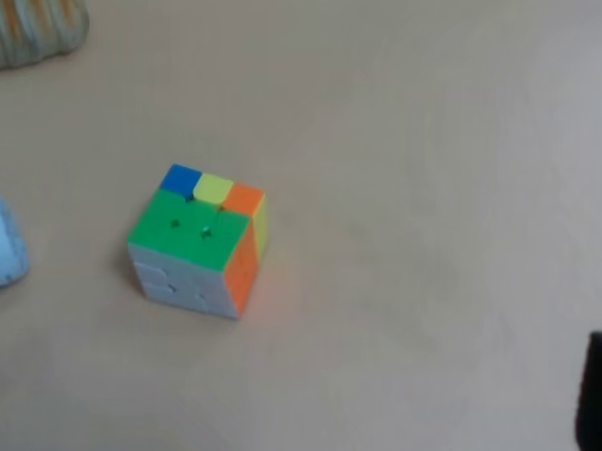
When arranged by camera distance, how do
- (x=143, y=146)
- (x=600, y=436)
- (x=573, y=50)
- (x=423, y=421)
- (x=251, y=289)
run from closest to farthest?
(x=600, y=436) → (x=423, y=421) → (x=251, y=289) → (x=143, y=146) → (x=573, y=50)

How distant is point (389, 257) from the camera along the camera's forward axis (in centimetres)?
43.0

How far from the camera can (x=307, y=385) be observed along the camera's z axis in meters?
0.39

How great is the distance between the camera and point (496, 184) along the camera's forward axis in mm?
460

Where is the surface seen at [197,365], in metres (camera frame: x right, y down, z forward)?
(-0.055, 0.075, 0.393)

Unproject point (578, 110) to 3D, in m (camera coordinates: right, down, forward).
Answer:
(0.189, -0.078, 0.496)

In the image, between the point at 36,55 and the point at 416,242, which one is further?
the point at 36,55

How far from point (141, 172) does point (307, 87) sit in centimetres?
12.9

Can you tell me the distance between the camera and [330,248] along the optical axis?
1.424 ft

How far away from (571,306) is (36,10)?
388 mm

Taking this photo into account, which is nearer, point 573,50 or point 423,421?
point 423,421

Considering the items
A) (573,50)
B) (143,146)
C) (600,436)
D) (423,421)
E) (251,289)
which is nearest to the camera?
(600,436)

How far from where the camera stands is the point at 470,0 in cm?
56.1

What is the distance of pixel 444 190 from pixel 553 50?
157 mm

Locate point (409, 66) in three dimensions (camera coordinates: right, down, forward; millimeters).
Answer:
(77, -113, 521)

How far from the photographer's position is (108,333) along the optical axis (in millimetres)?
404

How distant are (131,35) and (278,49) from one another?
0.352 ft

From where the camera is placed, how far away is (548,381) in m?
0.39

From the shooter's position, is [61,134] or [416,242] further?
[61,134]

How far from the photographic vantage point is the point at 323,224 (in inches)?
17.47

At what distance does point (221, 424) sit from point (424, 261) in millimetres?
148

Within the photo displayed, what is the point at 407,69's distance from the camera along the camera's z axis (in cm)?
51.9

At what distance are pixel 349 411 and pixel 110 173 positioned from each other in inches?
8.40
